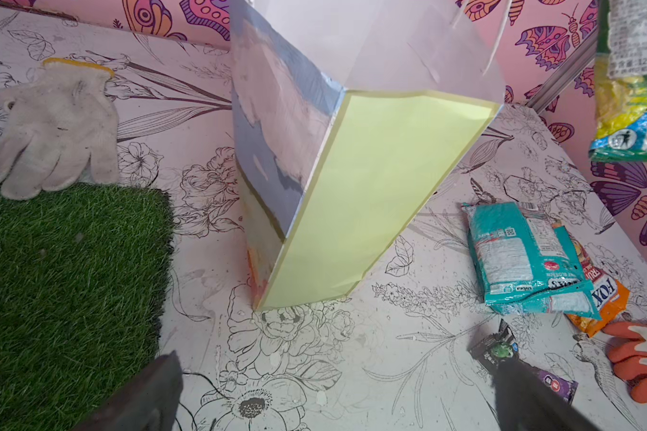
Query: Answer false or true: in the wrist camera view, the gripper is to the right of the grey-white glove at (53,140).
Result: true
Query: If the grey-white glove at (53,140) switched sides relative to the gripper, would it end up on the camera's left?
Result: no
